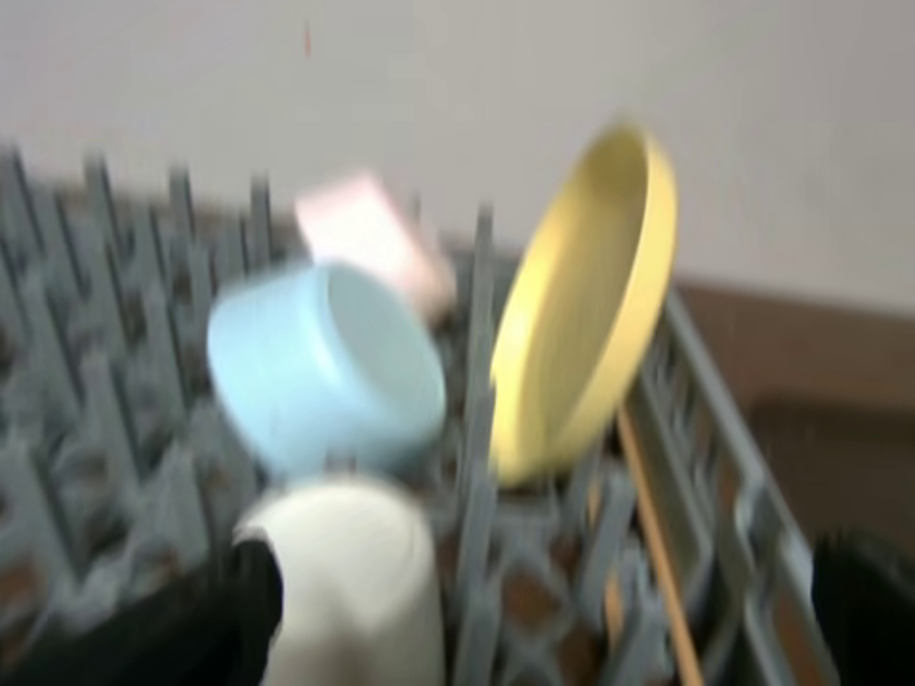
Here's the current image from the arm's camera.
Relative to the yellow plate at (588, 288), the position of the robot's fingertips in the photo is lower.
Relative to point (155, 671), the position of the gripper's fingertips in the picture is higher.
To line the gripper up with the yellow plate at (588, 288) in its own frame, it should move 2.6 centimetres right and 4.6 centimetres down.
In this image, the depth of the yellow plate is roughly 32.9 centimetres.
